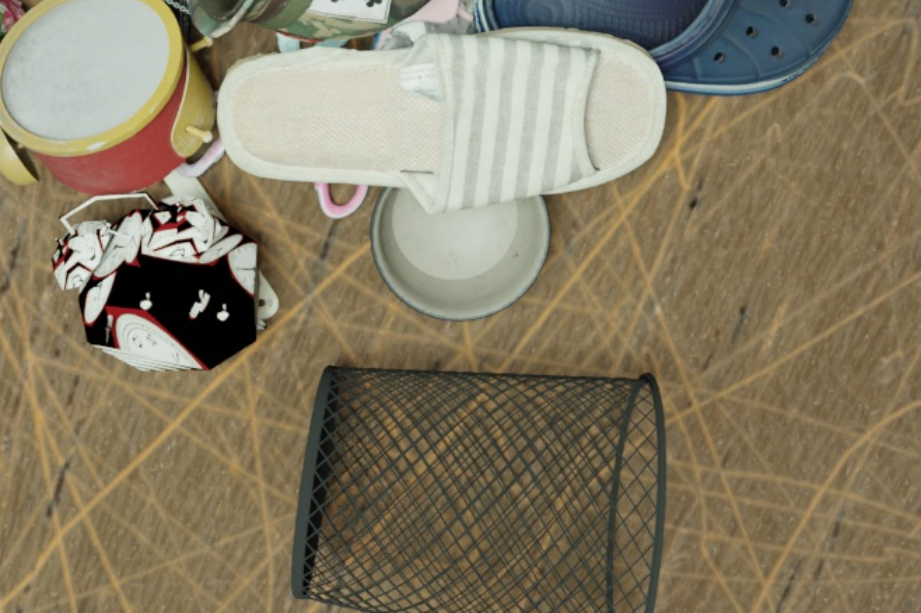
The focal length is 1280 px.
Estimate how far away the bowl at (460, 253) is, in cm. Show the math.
Edges: (371, 249), (548, 249)
Physical size ≈ 11.7 cm
Size in the image = 548 - 371 = 177 px
Distance from the camera = focal length × physical size / size in the image = 1280 × 11.7 / 177 = 84.6 cm
